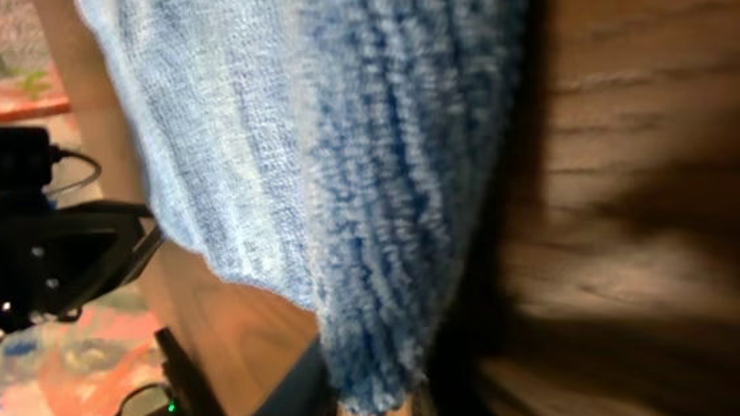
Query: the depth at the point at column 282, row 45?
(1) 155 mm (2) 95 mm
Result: 2
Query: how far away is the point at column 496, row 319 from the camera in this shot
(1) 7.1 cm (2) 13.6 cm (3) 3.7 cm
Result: 1
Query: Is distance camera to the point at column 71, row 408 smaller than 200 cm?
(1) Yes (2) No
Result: 1
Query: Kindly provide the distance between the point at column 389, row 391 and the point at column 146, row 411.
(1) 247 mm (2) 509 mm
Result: 2
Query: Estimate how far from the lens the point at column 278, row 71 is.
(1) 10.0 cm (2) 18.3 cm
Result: 1
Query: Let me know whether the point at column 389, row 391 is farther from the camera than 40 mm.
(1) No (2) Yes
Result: 2
